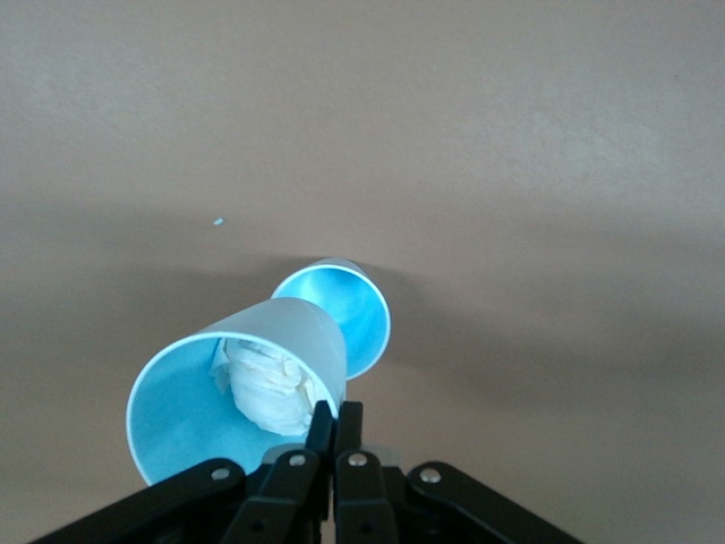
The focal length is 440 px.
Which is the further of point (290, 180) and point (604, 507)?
point (604, 507)

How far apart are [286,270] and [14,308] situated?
0.222m

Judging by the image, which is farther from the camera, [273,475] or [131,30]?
[131,30]

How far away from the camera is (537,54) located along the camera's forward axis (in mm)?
312

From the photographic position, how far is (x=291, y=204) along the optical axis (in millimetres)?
334

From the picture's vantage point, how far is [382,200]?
33.3 centimetres

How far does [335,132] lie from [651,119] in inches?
9.23

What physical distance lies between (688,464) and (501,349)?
207 mm

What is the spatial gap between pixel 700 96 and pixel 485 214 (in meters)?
0.176

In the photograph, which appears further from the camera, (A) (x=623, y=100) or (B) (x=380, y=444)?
(B) (x=380, y=444)

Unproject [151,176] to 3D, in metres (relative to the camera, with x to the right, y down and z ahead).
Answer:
(-0.161, -0.076, 0.328)

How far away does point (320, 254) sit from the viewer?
342 millimetres

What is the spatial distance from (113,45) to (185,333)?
0.713 ft

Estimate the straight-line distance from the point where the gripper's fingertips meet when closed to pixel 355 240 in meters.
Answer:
0.198

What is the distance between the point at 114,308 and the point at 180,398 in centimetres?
21.4

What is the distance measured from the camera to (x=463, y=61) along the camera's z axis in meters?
0.313

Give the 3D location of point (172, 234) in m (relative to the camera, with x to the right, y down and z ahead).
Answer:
(-0.149, -0.033, 0.338)

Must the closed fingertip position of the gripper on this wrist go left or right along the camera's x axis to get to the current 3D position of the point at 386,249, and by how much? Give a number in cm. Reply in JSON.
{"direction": "right", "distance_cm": 2.6}

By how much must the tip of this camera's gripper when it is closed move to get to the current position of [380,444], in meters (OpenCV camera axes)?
(0.022, 0.083, 0.215)

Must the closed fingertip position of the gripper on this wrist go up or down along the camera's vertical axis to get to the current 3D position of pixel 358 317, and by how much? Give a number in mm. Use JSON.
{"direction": "up", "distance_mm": 30}

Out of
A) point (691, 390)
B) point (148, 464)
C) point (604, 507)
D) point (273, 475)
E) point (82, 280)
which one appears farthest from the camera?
point (604, 507)

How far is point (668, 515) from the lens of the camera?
39.9cm

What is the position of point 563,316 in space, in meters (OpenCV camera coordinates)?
(0.161, 0.032, 0.356)

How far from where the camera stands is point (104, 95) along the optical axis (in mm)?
315

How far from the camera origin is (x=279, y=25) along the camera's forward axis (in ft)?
1.004

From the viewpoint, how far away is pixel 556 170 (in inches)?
13.00

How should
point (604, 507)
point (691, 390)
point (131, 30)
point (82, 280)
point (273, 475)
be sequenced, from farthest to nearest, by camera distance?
point (604, 507), point (691, 390), point (82, 280), point (131, 30), point (273, 475)
